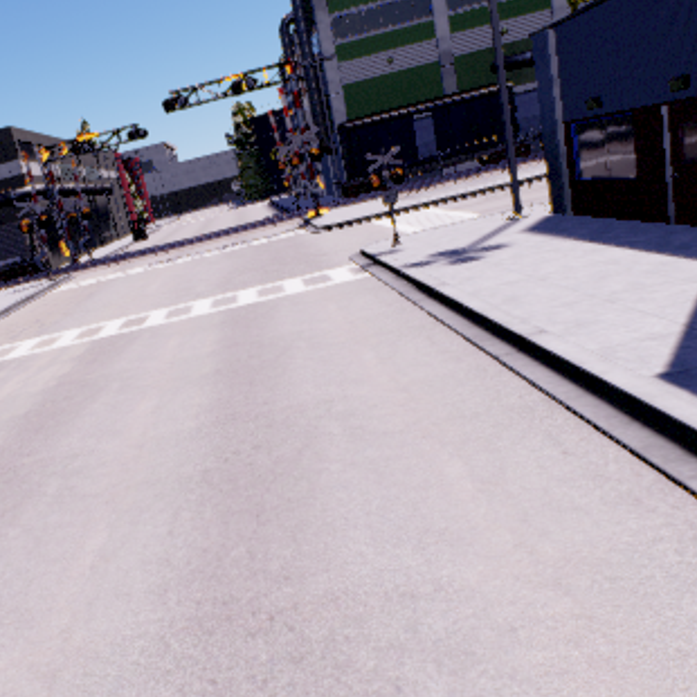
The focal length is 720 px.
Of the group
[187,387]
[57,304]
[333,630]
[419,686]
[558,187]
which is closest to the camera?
[419,686]

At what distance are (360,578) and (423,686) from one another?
134cm

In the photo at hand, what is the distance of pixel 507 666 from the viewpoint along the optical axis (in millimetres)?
4594

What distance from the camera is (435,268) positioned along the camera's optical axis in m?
17.7

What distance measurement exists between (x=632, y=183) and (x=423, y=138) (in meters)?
39.1

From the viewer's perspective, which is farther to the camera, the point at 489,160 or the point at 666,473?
the point at 489,160

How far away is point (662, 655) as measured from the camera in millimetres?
4551

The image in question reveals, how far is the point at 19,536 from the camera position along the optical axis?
751cm

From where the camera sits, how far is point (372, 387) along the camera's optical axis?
1055cm

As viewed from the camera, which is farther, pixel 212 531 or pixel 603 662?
pixel 212 531

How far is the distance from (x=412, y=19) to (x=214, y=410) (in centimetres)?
4963

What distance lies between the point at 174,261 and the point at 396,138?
1912 cm

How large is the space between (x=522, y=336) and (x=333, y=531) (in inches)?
203

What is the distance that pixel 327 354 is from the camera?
42.4ft

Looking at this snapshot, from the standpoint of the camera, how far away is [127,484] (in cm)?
849

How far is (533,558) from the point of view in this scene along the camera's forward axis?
572cm

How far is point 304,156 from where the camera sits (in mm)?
43197

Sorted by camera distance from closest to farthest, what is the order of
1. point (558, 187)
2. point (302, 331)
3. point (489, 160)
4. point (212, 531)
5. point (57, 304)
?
point (212, 531)
point (302, 331)
point (558, 187)
point (57, 304)
point (489, 160)

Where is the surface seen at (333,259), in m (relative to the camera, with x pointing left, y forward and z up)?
(0.69, 25.35, 3.01)

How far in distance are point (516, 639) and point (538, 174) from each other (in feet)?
118

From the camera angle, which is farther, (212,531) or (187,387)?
(187,387)

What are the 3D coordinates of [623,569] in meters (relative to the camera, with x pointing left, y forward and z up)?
(-1.88, 5.44, -1.58)

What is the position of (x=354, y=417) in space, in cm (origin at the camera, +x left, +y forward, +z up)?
(-1, 948, -91)
